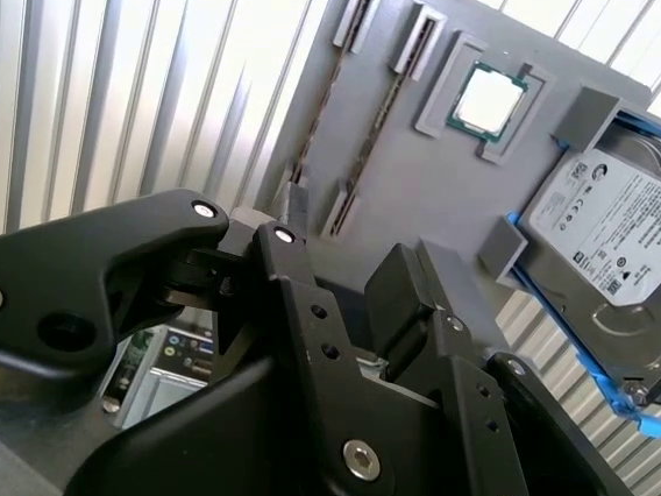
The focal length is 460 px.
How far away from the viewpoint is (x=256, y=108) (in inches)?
11.14

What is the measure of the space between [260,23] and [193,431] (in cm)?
25.1

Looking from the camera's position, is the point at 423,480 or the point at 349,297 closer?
the point at 423,480

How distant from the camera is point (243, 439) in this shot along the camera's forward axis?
0.215 feet

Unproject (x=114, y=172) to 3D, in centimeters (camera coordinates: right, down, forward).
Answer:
(-14.1, -4.9, 29.9)

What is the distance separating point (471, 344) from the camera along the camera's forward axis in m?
0.117

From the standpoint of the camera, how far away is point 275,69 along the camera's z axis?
27.3 centimetres

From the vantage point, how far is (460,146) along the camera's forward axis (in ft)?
0.960

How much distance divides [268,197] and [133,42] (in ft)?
0.393

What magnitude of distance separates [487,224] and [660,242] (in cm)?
11.7

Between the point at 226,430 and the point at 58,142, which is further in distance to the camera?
the point at 58,142

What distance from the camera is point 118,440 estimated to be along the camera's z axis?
0.057m

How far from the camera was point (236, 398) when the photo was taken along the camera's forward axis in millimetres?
71

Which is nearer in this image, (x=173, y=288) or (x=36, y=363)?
(x=36, y=363)

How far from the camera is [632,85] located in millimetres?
282

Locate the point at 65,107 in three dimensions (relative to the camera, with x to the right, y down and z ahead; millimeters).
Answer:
(-162, -86, 278)

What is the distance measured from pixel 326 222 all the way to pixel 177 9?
149 mm
